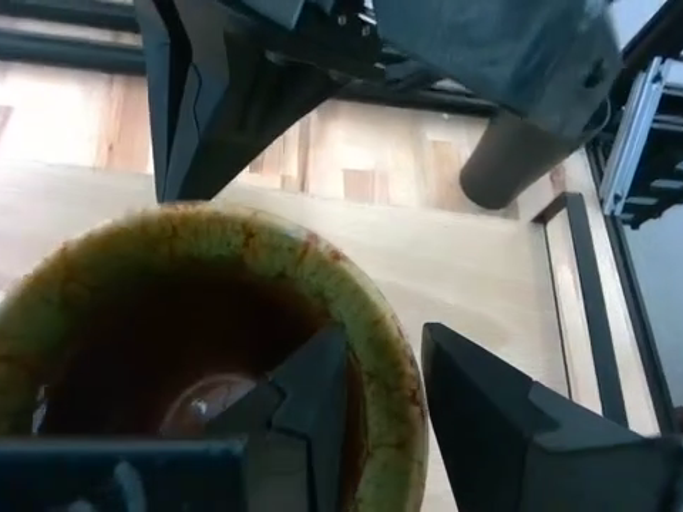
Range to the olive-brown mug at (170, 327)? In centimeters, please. 11.9 centimetres
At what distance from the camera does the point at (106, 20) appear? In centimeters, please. 44.2 centimetres
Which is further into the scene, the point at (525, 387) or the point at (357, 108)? the point at (357, 108)
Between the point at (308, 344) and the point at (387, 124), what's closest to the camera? the point at (308, 344)
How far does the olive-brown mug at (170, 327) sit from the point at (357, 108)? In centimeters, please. 39.6 centimetres
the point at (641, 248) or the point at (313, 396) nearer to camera the point at (313, 396)
